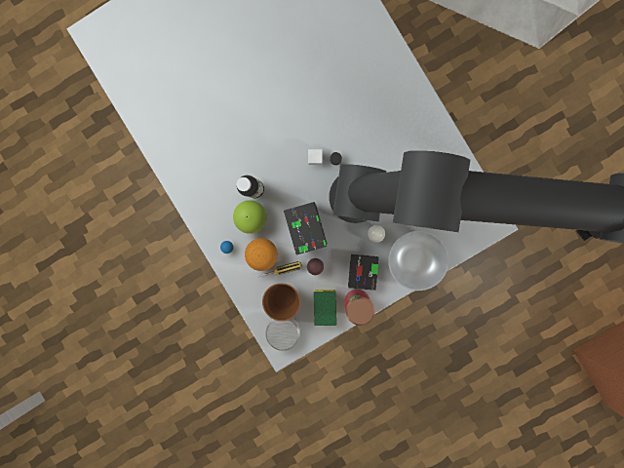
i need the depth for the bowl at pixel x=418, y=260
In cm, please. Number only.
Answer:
115.5
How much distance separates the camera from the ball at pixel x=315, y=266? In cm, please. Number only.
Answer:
112.6
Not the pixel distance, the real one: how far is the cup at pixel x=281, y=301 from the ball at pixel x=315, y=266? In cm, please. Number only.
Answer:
13.5
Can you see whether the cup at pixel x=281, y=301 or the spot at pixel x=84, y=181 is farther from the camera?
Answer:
spot at pixel x=84, y=181
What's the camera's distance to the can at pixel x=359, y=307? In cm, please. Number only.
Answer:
104.6
